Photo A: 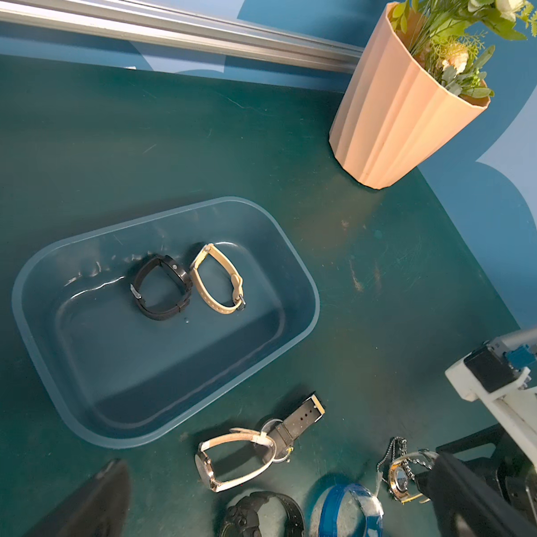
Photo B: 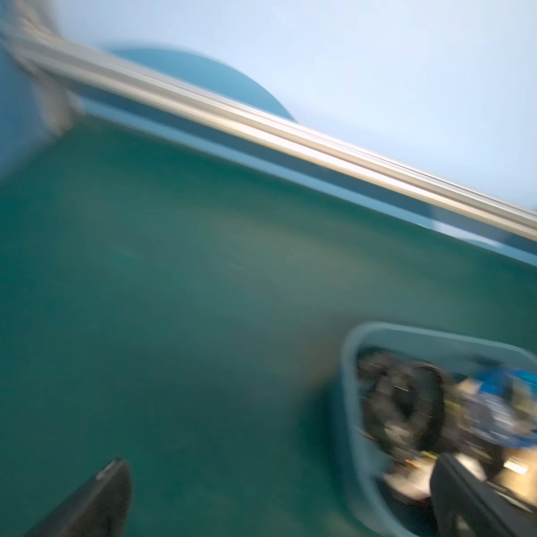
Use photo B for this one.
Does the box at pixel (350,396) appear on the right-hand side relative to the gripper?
yep

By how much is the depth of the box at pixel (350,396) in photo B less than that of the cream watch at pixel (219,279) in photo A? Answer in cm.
11.5 centimeters

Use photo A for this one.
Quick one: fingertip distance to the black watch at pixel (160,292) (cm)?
24.7 centimeters

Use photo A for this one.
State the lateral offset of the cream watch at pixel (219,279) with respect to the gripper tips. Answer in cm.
left: 7.0 centimeters

